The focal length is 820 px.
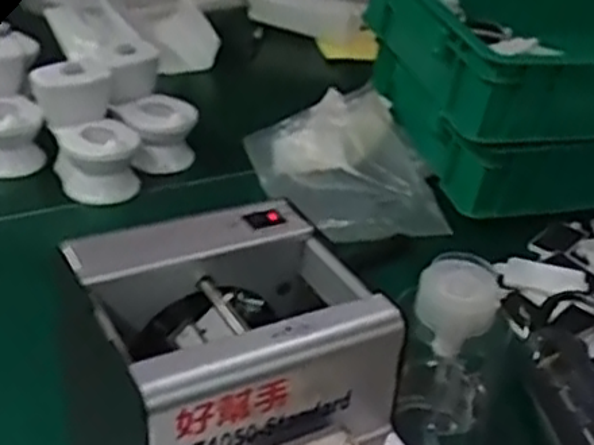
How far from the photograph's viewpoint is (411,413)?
0.48 meters

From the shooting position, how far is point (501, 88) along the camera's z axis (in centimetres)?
61.2

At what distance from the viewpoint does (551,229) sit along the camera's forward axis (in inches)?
28.42

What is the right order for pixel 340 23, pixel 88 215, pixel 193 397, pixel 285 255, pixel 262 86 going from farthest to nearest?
pixel 340 23, pixel 262 86, pixel 88 215, pixel 285 255, pixel 193 397

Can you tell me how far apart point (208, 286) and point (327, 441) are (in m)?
0.10

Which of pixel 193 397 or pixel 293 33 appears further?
pixel 293 33

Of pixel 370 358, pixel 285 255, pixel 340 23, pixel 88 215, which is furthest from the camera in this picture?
pixel 340 23

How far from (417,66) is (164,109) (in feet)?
0.77

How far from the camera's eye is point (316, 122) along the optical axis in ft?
2.57

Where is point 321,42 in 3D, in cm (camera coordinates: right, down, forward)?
(3.3, -23.9, 108.8)

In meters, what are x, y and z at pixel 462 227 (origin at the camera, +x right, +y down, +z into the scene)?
(0.141, 0.004, 0.695)

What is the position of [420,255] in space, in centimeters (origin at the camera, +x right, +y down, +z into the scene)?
(10.1, 2.7, 66.9)

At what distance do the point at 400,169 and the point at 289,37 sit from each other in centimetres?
39.9

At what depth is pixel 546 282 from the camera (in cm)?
63.6

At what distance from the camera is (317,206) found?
705 millimetres

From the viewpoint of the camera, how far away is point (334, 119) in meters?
0.77

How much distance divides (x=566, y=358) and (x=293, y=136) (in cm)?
34.5

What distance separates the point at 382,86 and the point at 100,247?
0.49 m

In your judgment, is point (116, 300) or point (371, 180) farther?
point (371, 180)

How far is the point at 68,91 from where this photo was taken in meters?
0.71

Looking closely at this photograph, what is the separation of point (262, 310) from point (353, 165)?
340mm

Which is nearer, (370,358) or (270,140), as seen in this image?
(370,358)

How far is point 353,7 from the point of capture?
3.611 ft
